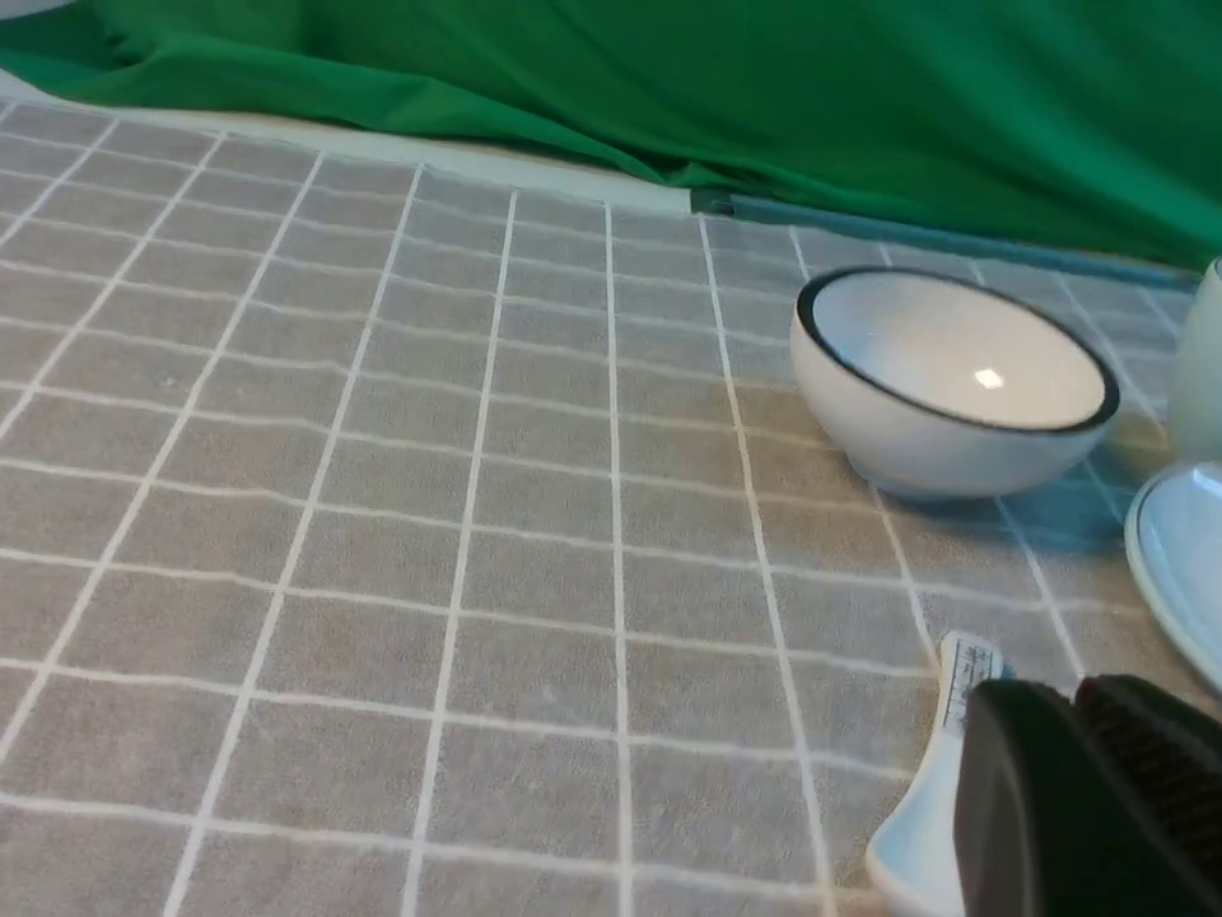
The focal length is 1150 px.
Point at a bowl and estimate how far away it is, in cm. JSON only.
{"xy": [957, 390], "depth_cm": 43.7}
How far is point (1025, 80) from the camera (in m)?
0.606
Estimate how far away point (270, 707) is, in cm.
28.9
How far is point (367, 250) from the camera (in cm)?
50.3
